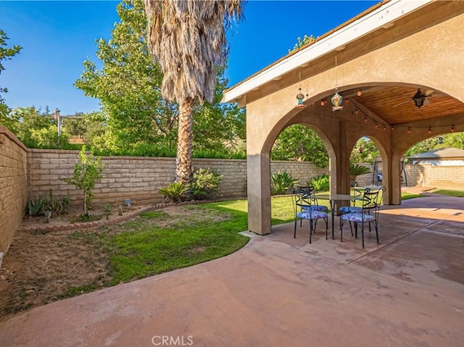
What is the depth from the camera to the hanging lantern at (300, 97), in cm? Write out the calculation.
Edge pixels: (300, 87), (300, 108)
Real size parallel to the image plane ≈ 39.7 cm
Apparent size = 108 - 87 = 21 px
Focal length ≈ 230 px
Distance from the camera = focal length * real size / apparent size = 230 * 39.7 / 21 = 434.8 cm
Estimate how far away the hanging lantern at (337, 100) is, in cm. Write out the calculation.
Edge pixels: (336, 88), (339, 110)
Real size parallel to the image plane ≈ 38.1 cm
Apparent size = sqrt((339 - 336)^2 + (110 - 88)^2) = 22 px
Distance from the camera = focal length * real size / apparent size = 230 * 38.1 / 22 = 398.3 cm
